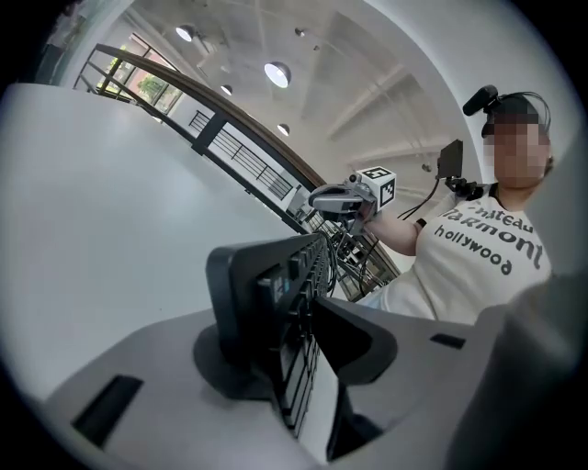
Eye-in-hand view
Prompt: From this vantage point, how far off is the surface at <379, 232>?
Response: 0.33 m.

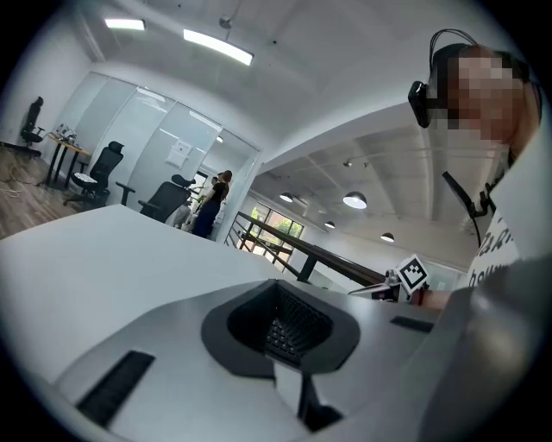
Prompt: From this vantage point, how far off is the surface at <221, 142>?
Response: 2.56 m.

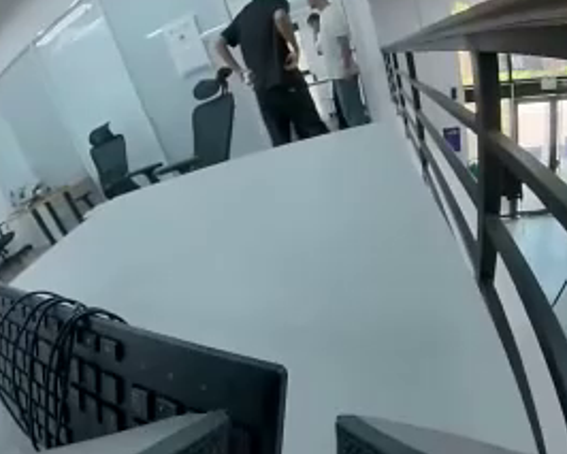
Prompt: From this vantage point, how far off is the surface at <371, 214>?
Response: 0.42 m.

